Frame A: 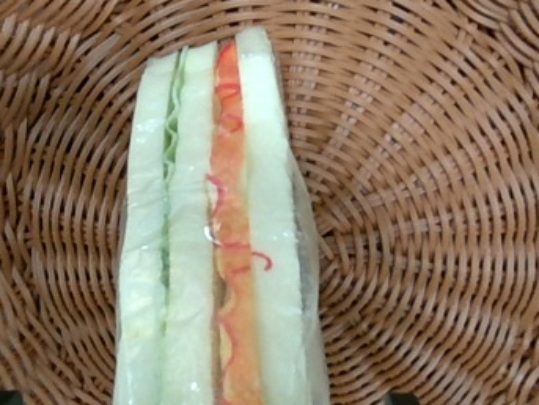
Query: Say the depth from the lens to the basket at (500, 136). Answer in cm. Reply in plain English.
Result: Approximately 23.0 cm.
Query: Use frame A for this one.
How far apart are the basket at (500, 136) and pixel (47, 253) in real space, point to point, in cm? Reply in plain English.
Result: Around 18.6 cm.
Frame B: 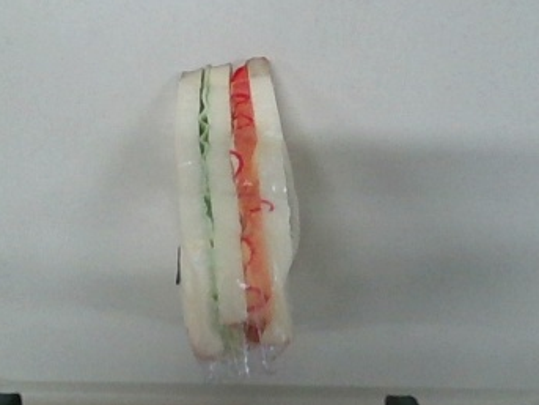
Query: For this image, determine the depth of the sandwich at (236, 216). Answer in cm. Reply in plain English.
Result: Approximately 26.5 cm.
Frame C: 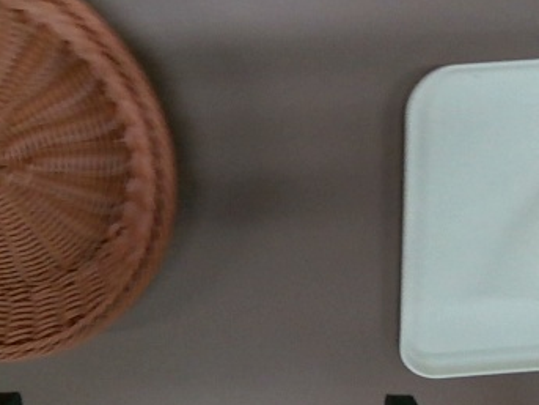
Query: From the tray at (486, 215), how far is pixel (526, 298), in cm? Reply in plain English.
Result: Just about 8.8 cm.
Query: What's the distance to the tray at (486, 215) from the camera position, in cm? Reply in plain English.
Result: Maybe 47.8 cm.
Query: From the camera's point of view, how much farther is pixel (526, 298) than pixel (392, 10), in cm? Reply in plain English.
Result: Roughly 9.0 cm farther from the camera.
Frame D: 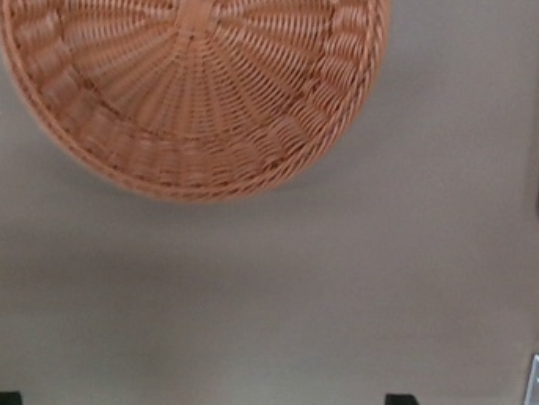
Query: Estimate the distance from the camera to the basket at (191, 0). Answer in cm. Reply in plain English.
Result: Its depth is about 48.6 cm.
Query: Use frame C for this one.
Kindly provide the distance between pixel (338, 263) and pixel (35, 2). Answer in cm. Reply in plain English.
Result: 28.9 cm
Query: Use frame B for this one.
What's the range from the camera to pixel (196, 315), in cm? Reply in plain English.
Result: 25.2 cm or so.
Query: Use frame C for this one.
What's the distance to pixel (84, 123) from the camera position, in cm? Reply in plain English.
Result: 42.4 cm from the camera.
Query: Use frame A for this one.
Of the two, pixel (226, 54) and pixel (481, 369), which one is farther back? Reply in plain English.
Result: Looks like pixel (481, 369).
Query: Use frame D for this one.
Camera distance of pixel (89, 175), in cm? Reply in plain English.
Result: Roughly 55.4 cm from the viewpoint.
